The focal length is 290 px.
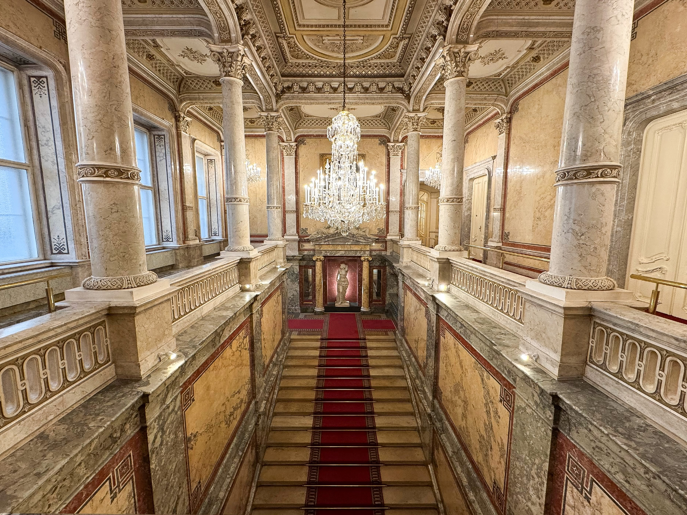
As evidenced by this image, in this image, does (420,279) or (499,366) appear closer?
(499,366)

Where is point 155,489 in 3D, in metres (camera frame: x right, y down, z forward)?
(-1.34, 1.65, 2.10)

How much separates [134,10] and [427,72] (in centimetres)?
497

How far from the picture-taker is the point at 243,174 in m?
4.71

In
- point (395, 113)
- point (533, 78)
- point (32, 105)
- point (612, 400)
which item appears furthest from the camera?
point (395, 113)

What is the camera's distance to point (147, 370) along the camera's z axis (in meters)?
2.17

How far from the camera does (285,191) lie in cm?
1088

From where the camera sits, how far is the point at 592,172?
204cm

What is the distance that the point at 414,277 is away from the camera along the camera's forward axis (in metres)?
6.09

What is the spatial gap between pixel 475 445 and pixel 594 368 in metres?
1.86

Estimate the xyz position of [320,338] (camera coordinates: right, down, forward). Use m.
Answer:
(-0.65, 2.25, 8.20)

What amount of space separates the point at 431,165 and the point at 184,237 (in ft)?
29.2

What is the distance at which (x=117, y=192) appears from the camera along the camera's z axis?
2.12 m

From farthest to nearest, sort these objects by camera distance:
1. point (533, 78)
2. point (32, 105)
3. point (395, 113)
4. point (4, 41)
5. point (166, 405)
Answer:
point (395, 113) → point (533, 78) → point (32, 105) → point (4, 41) → point (166, 405)

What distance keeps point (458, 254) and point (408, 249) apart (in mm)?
3170

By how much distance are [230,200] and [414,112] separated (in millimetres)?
5090

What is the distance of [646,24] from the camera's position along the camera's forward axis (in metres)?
4.10

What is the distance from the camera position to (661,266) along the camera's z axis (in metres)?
4.04

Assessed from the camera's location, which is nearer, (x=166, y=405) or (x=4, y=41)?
(x=166, y=405)

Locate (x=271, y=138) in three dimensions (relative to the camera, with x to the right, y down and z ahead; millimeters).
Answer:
(-1842, -3040, 7492)

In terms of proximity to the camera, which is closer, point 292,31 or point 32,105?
point 32,105

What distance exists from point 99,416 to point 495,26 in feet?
20.9

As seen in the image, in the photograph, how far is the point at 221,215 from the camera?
10.5 m
